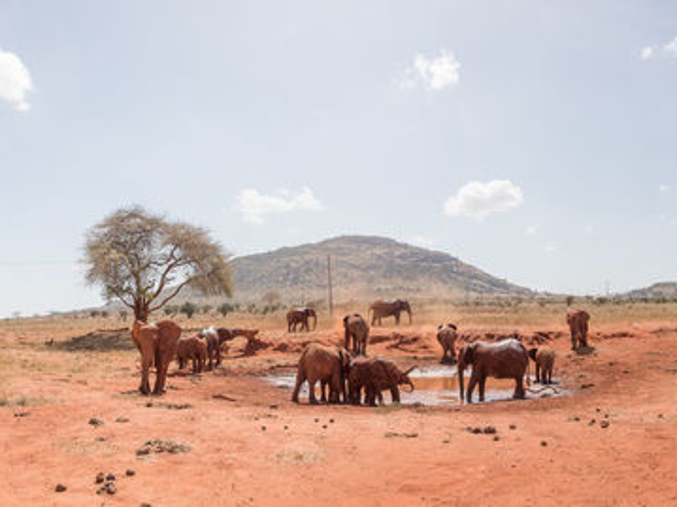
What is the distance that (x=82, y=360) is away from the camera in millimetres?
28095

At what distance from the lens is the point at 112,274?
47903 millimetres

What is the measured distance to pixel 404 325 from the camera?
48678 mm

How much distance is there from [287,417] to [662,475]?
8176 millimetres

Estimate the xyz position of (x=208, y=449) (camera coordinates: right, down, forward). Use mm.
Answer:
(-2196, 3404, 11097)

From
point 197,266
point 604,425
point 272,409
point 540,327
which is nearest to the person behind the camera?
point 604,425

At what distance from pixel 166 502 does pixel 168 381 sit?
519 inches

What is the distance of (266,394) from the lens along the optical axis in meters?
20.1

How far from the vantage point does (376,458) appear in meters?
10.6

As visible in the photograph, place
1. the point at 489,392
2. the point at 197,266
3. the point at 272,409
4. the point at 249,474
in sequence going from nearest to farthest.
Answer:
the point at 249,474 < the point at 272,409 < the point at 489,392 < the point at 197,266

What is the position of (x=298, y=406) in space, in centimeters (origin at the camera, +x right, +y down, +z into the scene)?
(-102, 421, 1728)

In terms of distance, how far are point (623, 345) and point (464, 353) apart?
14472 mm

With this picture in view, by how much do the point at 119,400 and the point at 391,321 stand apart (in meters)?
43.6

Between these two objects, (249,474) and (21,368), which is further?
(21,368)

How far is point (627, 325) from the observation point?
36.5m

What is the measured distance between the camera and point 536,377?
72.9 ft

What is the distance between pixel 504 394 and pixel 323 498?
12.3m

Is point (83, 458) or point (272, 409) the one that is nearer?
point (83, 458)

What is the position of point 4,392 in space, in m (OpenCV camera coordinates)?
(-8.00, 3.41, 16.21)

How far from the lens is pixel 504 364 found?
18.1 meters

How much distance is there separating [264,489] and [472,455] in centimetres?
368

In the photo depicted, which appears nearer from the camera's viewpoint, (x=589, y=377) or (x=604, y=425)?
(x=604, y=425)

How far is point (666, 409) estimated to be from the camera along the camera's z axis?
47.1 ft
